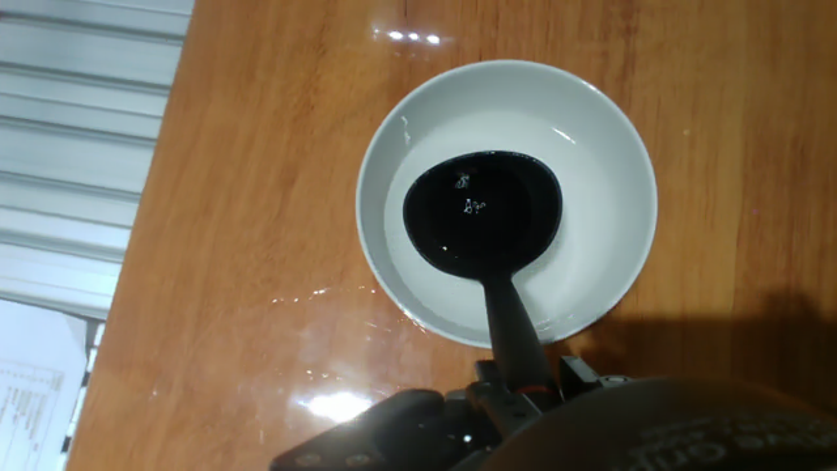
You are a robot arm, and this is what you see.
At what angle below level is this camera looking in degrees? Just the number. 76
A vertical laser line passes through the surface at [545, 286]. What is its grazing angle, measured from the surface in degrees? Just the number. 81
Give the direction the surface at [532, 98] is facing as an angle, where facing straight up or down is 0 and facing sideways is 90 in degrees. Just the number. 75
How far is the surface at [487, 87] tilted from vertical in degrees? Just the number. 12
